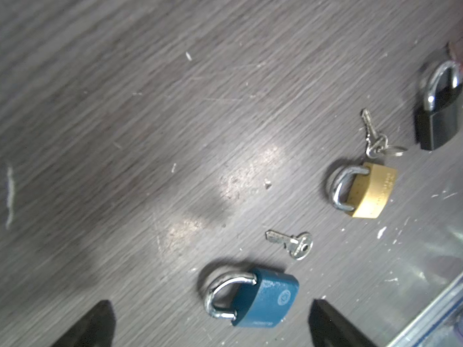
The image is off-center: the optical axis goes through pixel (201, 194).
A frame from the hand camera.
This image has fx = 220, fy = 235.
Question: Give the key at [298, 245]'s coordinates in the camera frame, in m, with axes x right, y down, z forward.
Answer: (0.059, 0.036, 0.148)

